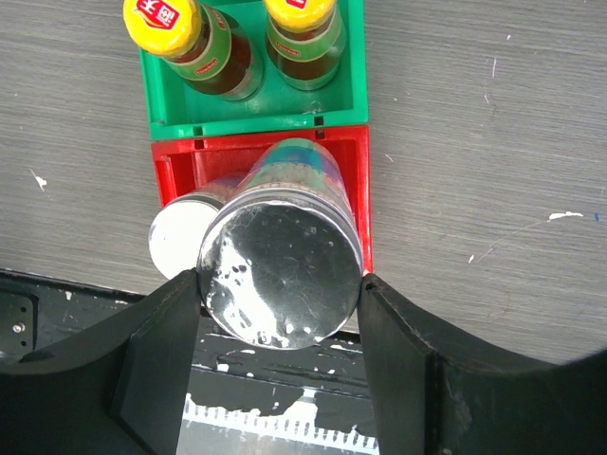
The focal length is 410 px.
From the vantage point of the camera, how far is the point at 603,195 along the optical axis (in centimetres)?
37.6

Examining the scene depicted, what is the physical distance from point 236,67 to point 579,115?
29.8 centimetres

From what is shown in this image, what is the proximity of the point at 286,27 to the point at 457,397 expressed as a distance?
0.168 m

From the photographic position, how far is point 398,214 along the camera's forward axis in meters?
0.387

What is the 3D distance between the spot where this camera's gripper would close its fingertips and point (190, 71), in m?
0.139

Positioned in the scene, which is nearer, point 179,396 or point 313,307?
point 179,396

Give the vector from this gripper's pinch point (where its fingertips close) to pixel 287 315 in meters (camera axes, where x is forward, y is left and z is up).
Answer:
(-0.006, -0.004, -0.011)

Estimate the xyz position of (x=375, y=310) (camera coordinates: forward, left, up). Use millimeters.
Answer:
(123, -21, -25)

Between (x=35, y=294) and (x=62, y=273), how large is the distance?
0.040 meters

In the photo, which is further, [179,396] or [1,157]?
[1,157]

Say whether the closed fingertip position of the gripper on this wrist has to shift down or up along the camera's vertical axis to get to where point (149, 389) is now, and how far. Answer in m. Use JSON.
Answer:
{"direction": "down", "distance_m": 0.017}

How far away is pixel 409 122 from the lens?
368 mm

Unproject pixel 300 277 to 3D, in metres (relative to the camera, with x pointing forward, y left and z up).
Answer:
(0.137, 0.001, -0.017)

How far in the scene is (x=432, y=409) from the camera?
0.077 meters

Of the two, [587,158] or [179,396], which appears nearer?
[179,396]

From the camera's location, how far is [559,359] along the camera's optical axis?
0.413 m

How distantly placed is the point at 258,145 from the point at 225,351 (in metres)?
0.231

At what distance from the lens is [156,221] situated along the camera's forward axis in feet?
0.784

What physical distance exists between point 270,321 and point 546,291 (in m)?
0.353

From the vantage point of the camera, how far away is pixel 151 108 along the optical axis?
0.341m

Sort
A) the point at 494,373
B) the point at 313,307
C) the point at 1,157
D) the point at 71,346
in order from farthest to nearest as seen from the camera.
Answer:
the point at 1,157 > the point at 313,307 > the point at 71,346 > the point at 494,373

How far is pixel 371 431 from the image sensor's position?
43.3 cm

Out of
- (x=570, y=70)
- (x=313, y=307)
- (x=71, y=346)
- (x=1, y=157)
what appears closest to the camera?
(x=71, y=346)

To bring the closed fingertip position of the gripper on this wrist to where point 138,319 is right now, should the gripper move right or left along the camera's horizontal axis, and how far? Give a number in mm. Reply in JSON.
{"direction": "left", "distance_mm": 30}

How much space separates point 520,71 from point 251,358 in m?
0.366

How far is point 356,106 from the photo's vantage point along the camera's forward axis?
0.291m

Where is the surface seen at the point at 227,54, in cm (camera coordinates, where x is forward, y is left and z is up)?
(23.6, 4.4, 10.0)
